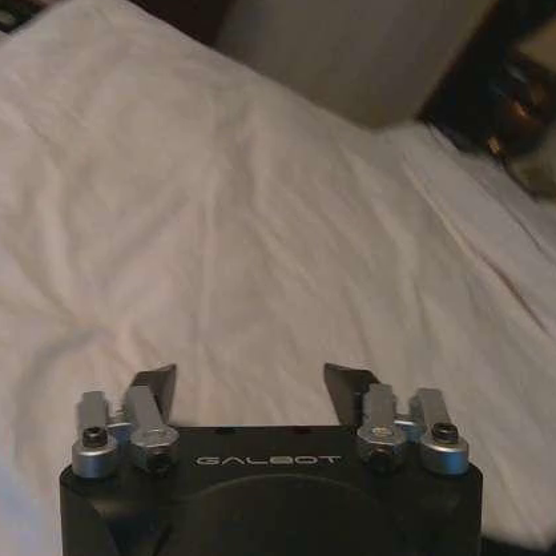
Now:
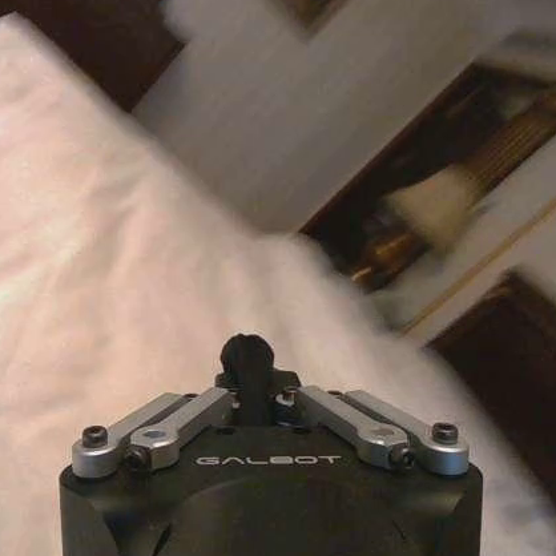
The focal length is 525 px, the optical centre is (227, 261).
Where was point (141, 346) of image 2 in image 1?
[303, 259]
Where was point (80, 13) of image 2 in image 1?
out of view
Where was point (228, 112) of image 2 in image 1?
[312, 11]
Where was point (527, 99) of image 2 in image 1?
out of view
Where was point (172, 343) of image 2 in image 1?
[330, 251]
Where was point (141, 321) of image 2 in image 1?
[296, 236]
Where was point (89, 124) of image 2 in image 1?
[190, 63]
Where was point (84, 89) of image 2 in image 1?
[174, 31]
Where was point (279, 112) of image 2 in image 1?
out of view
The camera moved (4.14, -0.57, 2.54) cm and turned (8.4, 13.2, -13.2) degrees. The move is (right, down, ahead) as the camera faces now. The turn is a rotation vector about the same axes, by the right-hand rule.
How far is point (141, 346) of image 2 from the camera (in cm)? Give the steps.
In image 1: (303, 259)
Lens distortion: small
Corrected for the turn = (303, 259) rotated by (-8.4, -13.2, 13.2) degrees = (172, 340)
Shift in x = 172 - 141 = 31 px
Pixels from centre = 172 - 227 = -55 px
Depth = (focal length * move right - pixels from centre * move ahead) / shift = (525 * 4.14 - (-55) * 2.54) / 31 = (2173.5 - (-139.7)) / 31 = 2313.2 / 31 = 74.6 cm
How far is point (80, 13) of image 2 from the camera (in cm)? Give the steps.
In image 1: out of view, so can't triangulate
Depth by eye: about 264.8 cm
